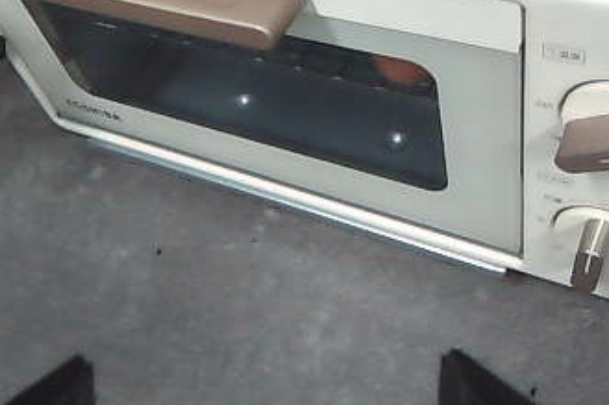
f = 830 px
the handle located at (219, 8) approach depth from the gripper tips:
7.9 in
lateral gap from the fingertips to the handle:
0.7 in left
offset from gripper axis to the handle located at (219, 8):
0.7 in left, then 0.8 in up
